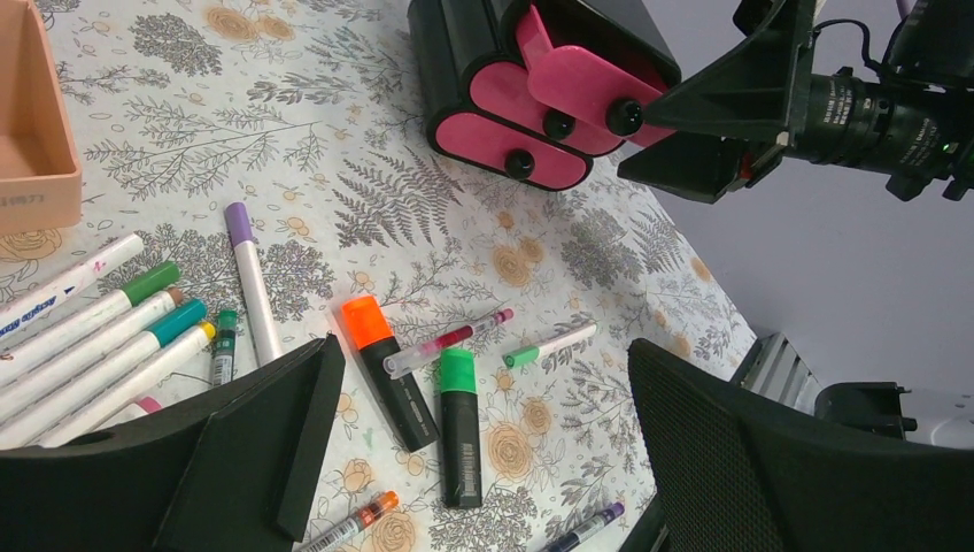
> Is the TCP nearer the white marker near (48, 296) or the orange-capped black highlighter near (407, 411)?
The nearer one: the orange-capped black highlighter.
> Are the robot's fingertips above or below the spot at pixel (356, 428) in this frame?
The robot's fingertips appear above the spot at pixel (356, 428) in the frame.
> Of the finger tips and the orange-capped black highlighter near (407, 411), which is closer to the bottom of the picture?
The orange-capped black highlighter near (407, 411) is closer to the bottom edge than the finger tips.
